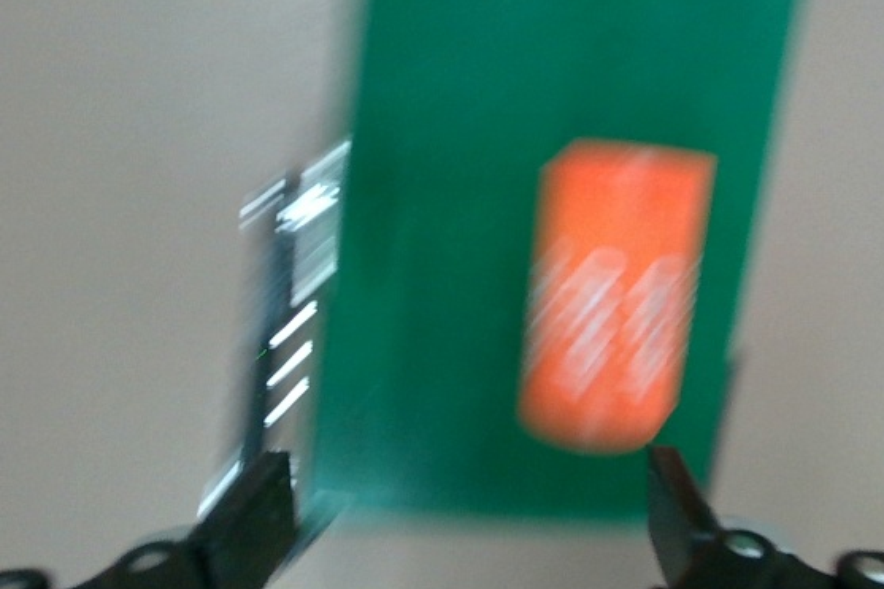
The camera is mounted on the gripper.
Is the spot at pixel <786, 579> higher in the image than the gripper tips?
No.
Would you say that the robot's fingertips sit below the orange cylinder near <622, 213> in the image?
Yes.
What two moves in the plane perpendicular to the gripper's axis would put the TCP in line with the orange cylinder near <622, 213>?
4.5 cm right, 6.5 cm up.
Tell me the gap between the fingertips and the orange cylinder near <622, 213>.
8.8 cm.
